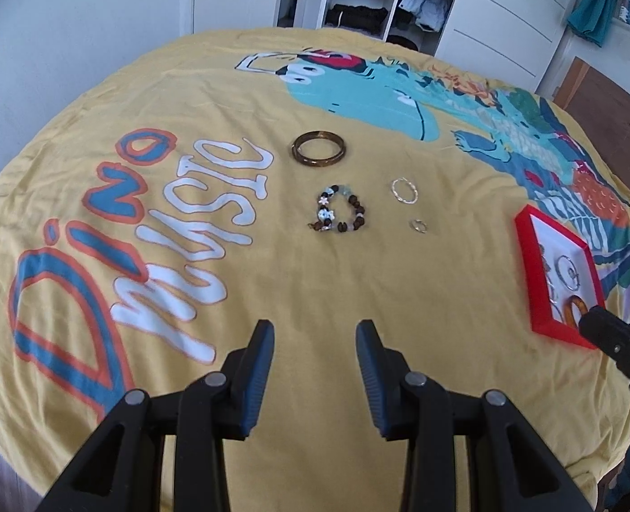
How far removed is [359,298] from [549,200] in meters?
0.500

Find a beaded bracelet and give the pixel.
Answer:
(340, 213)

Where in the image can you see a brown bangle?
[318,148]

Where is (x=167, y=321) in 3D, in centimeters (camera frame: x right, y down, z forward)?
(-11.9, 5.2, 19.6)

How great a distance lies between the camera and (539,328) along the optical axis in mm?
252

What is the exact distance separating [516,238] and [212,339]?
42.3 cm

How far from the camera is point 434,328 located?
244mm

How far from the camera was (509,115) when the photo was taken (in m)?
0.716

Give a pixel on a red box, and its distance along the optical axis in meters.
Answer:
(537, 278), 0.282 meters

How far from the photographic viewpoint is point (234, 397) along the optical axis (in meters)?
0.072

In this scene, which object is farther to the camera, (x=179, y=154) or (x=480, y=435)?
(x=179, y=154)

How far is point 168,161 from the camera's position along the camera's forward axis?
0.303 metres

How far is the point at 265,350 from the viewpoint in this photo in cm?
9.9

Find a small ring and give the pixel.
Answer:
(419,225)

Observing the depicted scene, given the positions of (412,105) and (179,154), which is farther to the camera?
(412,105)

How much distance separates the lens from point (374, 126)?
427 millimetres

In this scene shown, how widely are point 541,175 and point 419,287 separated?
554mm

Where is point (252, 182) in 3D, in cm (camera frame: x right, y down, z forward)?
(-7.3, -8.6, 31.0)

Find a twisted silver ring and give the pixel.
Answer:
(405, 189)

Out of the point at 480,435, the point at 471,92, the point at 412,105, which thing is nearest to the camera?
the point at 480,435

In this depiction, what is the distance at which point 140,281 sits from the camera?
0.208 meters

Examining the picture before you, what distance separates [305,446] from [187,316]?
0.447 ft

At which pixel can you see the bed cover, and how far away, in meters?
(409, 294), 0.263 meters
